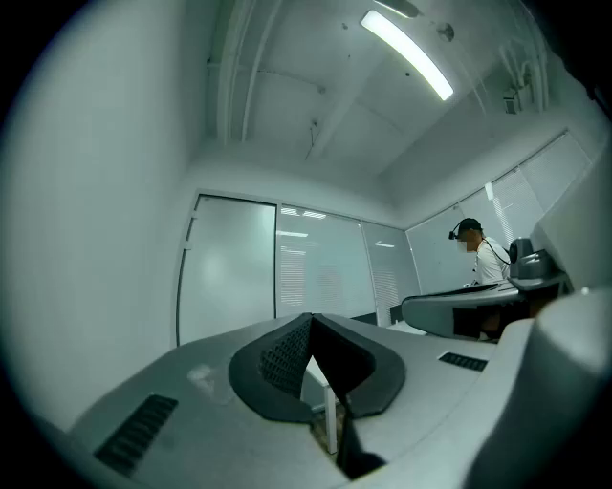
Which of the two, the spot at column 354, row 126 or the spot at column 219, row 263, is further from the camera?
The spot at column 354, row 126
Which of the two, the spot at column 314, row 146 or the spot at column 212, row 169, is further from the camera?
The spot at column 314, row 146
Which of the two, the spot at column 310, row 139 or the spot at column 271, row 201, is further from the camera?
The spot at column 310, row 139
For this image, determine the depth of the spot at column 350, row 220. Give it in feet.
6.8 ft
How far off is the spot at column 314, row 146 from the spot at column 310, row 139 in feet?
0.8 ft
